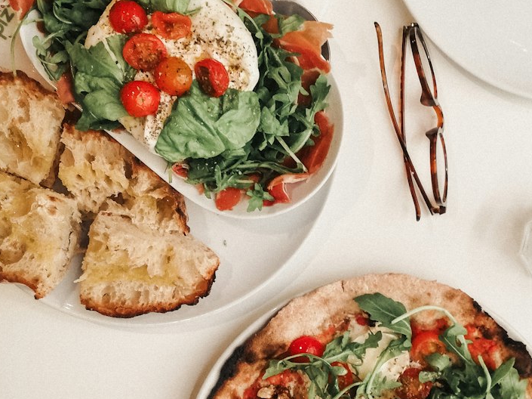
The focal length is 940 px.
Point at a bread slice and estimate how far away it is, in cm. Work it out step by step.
Location: (142, 262)
Endpoints: (85, 255), (216, 271)
Span in pixels = sqrt((216 - 85)^2 + (271 - 255)^2) = 132 px
Real span: about 9.4 cm
Distance = focal length * real span / span in pixels = 940 * 9.4 / 132 = 66.9 cm
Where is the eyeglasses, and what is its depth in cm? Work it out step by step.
Location: (432, 134)
Endpoints: (404, 27), (434, 214)
Span in pixels = sqrt((434 - 404)^2 + (214 - 27)^2) = 189 px
Real span: about 13.6 cm
Distance = focal length * real span / span in pixels = 940 * 13.6 / 189 = 67.6 cm
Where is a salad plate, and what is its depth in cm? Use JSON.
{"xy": [149, 153], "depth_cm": 64.9}
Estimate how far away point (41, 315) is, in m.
0.700
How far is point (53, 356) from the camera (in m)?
0.700
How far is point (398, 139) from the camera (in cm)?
67.8
